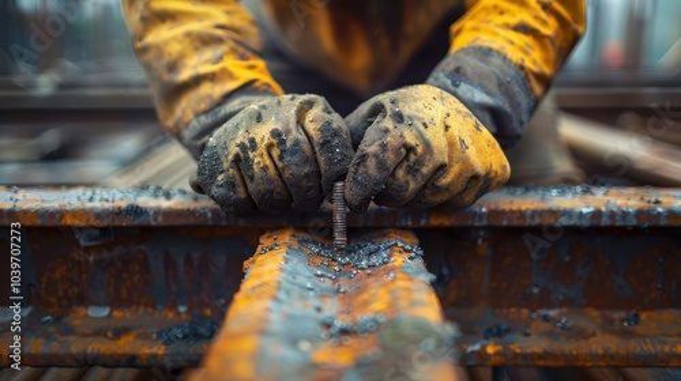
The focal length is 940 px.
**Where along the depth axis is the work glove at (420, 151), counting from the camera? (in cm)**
Approx. 68.1 cm.

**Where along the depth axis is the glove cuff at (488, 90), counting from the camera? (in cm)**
Approx. 80.9 cm.

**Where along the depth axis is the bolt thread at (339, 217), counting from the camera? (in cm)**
Approx. 68.1 cm.

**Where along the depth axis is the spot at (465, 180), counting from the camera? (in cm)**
Approx. 71.3 cm.

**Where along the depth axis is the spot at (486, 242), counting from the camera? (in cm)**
Approx. 76.9 cm.

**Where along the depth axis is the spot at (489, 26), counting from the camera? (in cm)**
Approx. 86.1 cm.

